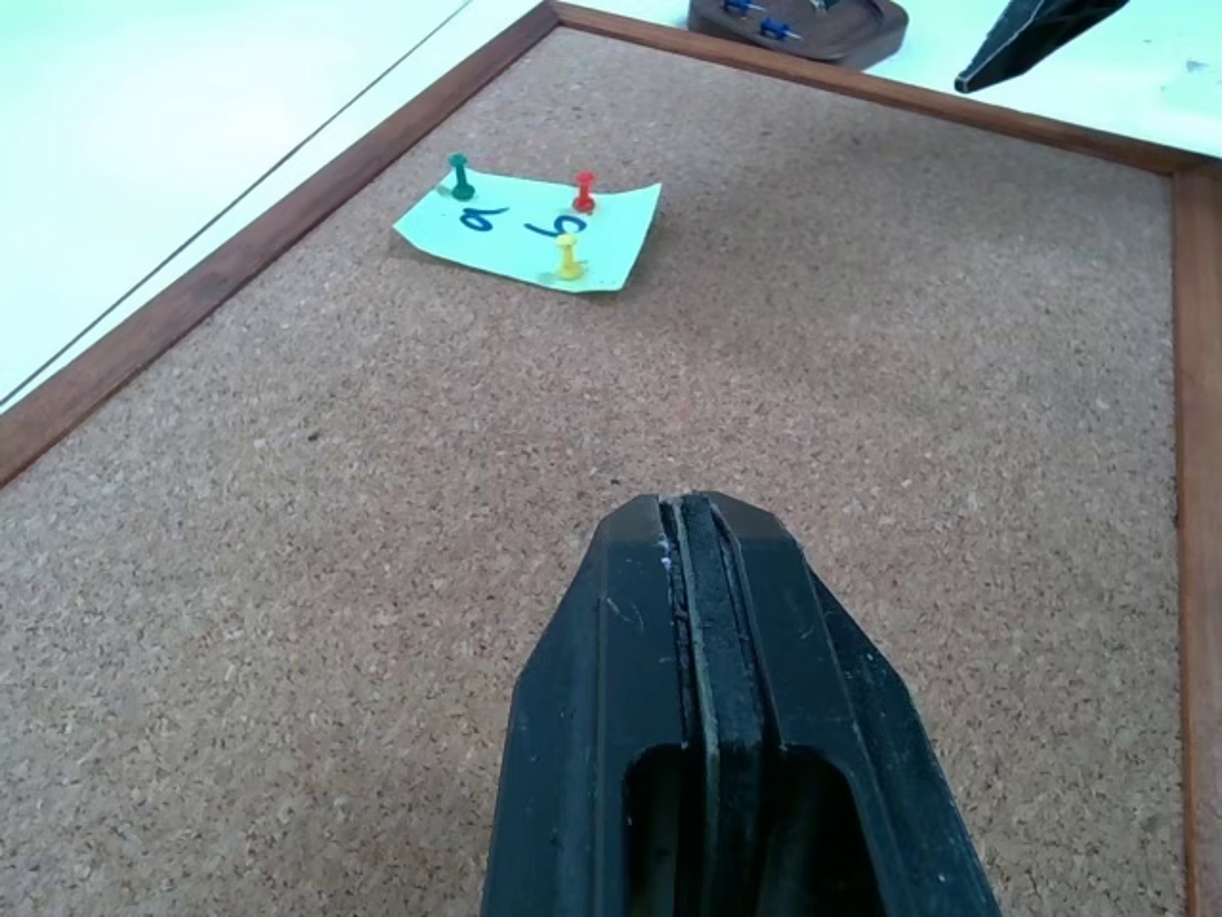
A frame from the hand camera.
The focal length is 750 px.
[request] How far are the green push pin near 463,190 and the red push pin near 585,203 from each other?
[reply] 43 mm
